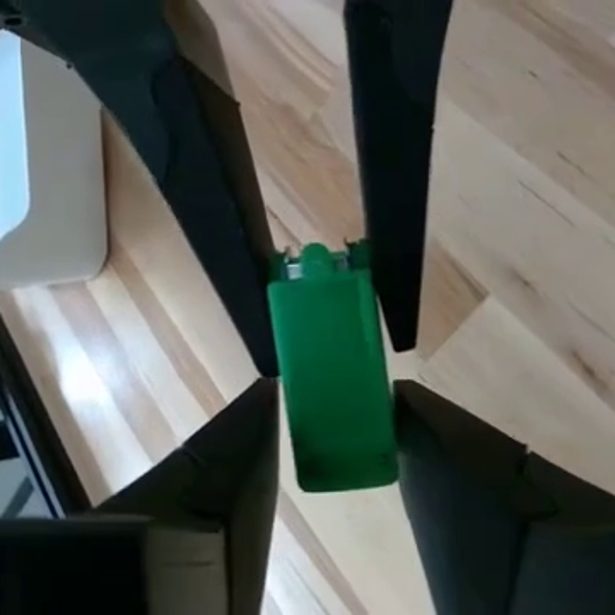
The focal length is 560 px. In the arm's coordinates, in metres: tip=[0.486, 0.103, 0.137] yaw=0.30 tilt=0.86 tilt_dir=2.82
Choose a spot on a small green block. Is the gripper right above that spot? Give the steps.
Small green block: pixel (330, 344)
Going straight down, the gripper lands at: (555, 390)
Gap right in the image ≈ 0.014 m (measured parallel to the ground, though from here the point appears left of the landing spot)
Gap up in the image ≈ 0.011 m
Image right, in the arm's axes = (cos(yaw), sin(yaw)) = (cos(0.30), sin(0.30)) = (0.955, 0.296)
Image up, in the arm's axes = (-sin(yaw), cos(yaw)) = (-0.296, 0.955)
Move = gap right · image right + gap up · image up = 0.014 · (0.955, 0.296) + 0.011 · (-0.296, 0.955) = (0.010, 0.015) m
New position = tip + move = (0.486, 0.103) + (0.010, 0.015) = (0.496, 0.118) m
Length of the move = √(0.010² + 0.015²) = 0.018 m
Lined up (within 0.02 m)? 0.018 < 0.02, so yes
